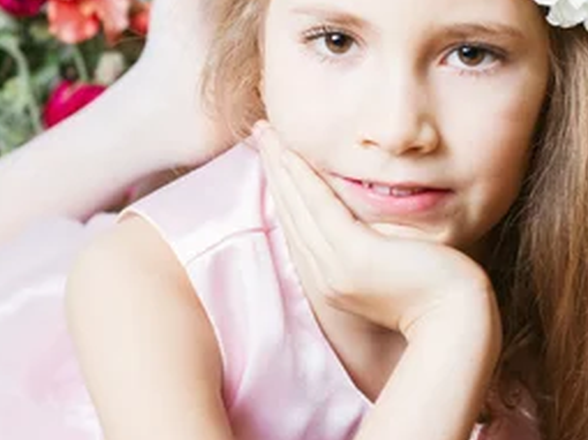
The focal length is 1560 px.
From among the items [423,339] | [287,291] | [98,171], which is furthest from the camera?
[98,171]

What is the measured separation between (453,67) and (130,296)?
1.05 ft

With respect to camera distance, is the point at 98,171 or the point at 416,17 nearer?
the point at 416,17

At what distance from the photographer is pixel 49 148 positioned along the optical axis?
189 cm

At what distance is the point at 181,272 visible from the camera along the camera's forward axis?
4.37 ft

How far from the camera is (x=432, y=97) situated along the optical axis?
1177mm

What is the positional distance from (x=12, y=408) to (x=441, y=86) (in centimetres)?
58

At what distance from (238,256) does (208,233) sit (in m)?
0.03

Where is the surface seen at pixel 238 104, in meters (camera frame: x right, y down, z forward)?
(-0.05, -0.11, 1.48)

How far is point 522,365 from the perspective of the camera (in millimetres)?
1464

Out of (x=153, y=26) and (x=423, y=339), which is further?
(x=153, y=26)

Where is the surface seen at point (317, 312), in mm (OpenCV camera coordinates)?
(20, 81, 1384)

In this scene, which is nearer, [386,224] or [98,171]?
[386,224]

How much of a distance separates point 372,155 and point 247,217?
24 cm

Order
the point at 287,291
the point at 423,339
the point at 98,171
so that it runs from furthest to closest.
the point at 98,171
the point at 287,291
the point at 423,339

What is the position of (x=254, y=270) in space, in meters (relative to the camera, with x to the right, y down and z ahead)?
(-0.03, 0.04, 1.36)

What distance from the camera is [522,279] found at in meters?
1.41

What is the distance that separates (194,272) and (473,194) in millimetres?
260

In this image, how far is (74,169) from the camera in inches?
74.2

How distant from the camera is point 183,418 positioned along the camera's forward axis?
46.0 inches

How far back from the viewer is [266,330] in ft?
4.40

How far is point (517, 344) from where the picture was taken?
1.44 metres

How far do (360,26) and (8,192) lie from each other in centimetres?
80
